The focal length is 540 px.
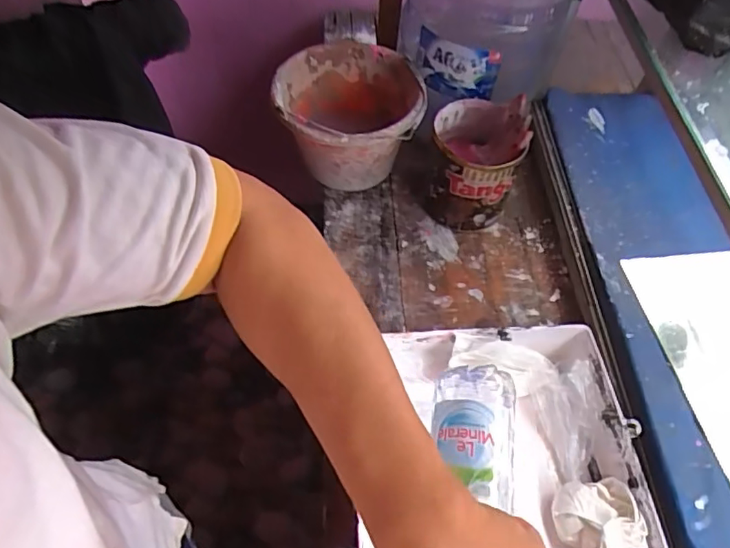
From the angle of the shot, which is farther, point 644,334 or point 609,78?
point 609,78

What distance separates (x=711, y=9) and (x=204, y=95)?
3.925 feet

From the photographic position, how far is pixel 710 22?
639 mm

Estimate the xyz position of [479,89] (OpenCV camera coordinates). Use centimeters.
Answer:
(19.0, -30.3, 87.6)

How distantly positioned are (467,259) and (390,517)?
62.9cm

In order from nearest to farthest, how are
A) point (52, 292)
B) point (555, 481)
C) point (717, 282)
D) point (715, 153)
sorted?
point (52, 292) < point (715, 153) < point (555, 481) < point (717, 282)

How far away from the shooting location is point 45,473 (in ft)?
0.934

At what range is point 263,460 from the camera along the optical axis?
4.513 ft

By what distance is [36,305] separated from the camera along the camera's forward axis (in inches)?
11.43

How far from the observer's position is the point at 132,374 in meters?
1.450

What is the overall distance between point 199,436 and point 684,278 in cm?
121.9

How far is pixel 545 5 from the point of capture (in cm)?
76.4

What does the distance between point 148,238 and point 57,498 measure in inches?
5.69

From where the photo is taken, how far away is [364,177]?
91.8cm

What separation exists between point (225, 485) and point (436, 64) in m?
1.107

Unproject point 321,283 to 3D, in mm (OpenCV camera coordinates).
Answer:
(-27, 6, 338)

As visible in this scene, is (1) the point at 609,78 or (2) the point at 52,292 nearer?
(2) the point at 52,292

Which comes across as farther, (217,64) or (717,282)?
(217,64)

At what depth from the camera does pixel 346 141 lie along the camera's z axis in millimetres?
795

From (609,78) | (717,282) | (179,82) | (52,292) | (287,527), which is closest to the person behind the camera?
(52,292)

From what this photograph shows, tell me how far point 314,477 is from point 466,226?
76.4 centimetres

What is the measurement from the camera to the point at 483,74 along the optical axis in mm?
846

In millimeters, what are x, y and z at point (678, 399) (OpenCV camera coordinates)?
(418, 167, 701)
